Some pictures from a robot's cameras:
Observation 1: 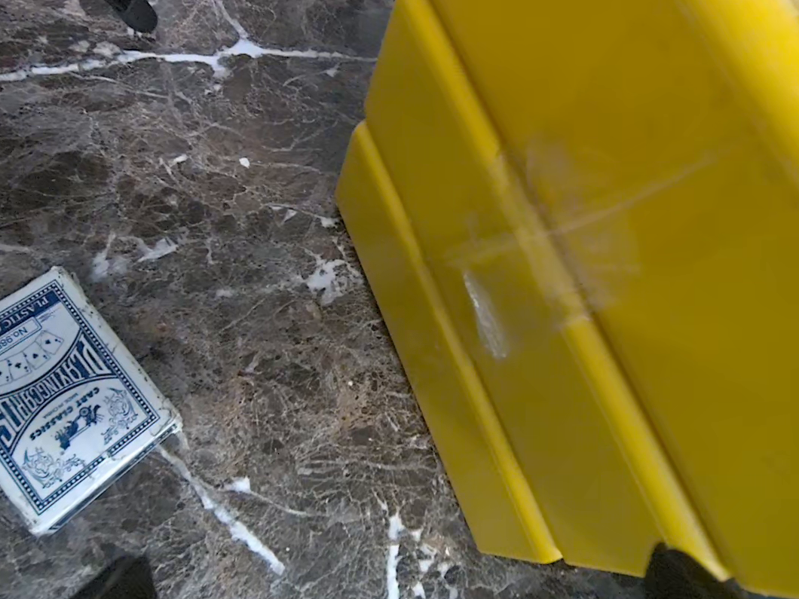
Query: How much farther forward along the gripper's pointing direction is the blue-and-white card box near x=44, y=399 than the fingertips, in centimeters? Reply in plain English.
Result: 11.2 centimetres.
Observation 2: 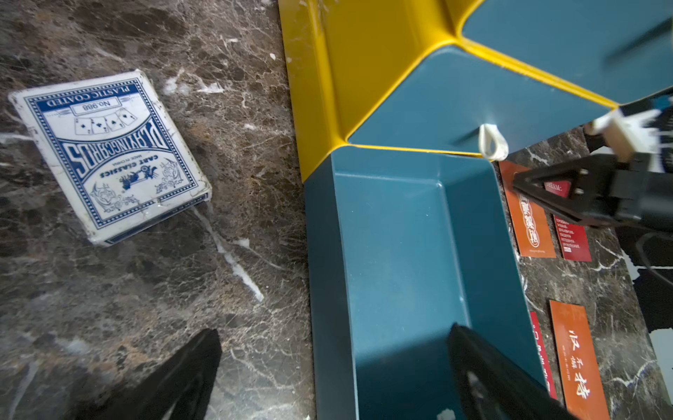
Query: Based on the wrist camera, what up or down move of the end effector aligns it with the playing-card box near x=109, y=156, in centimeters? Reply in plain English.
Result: 4.8 centimetres up.
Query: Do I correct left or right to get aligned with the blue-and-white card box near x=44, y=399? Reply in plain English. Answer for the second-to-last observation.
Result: Left for the blue-and-white card box near x=44, y=399.
